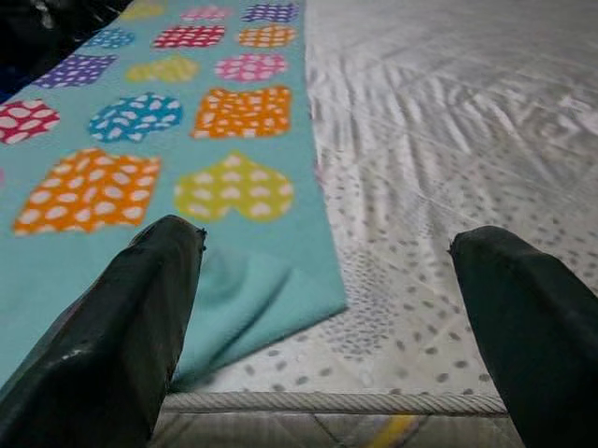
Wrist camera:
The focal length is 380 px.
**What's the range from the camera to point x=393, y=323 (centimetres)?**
28.6 cm

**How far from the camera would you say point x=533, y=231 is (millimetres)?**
354 mm

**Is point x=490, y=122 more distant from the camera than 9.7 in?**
yes

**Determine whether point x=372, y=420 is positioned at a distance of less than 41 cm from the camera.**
yes

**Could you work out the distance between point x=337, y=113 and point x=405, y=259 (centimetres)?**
27.1 cm

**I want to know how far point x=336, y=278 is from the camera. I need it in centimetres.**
31.4 cm

